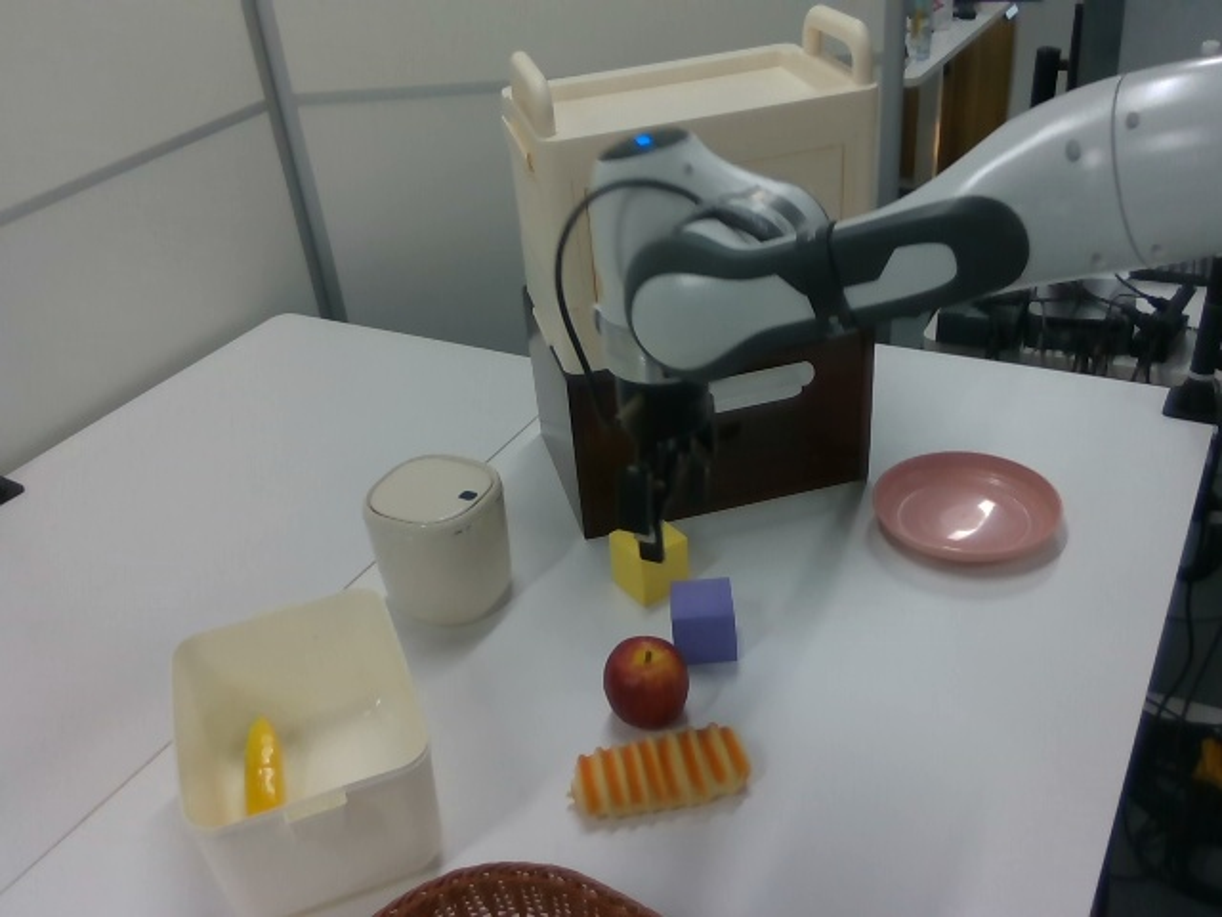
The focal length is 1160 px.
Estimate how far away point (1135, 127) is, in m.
0.61
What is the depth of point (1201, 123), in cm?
59.6
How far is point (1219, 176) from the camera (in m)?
0.60
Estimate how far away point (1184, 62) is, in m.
0.62
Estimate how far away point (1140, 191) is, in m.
0.62
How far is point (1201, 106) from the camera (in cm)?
59.7
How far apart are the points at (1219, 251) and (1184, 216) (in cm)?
3.9
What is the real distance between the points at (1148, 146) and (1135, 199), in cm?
2.8
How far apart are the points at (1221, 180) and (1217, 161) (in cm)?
1.0
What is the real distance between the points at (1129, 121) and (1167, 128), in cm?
2.1
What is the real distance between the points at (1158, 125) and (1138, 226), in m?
0.05
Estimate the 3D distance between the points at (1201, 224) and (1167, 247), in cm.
2.3
